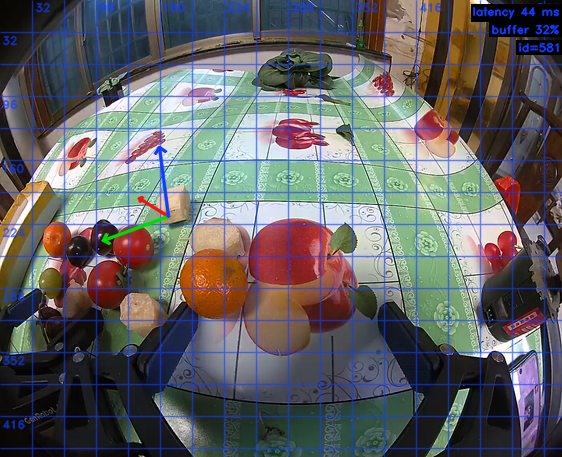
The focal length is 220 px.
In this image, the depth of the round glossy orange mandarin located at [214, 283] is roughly 9.2 cm.
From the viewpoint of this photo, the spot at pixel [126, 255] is 11.0 cm away.
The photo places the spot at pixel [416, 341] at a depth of 6.8 cm.
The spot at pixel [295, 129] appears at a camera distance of 24.3 cm.
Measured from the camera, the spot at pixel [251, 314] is 11.4 cm away.
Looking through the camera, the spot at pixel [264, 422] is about 7.9 cm away.
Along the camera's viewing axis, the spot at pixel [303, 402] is 8.5 cm out.
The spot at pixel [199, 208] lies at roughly 16.2 cm from the camera.
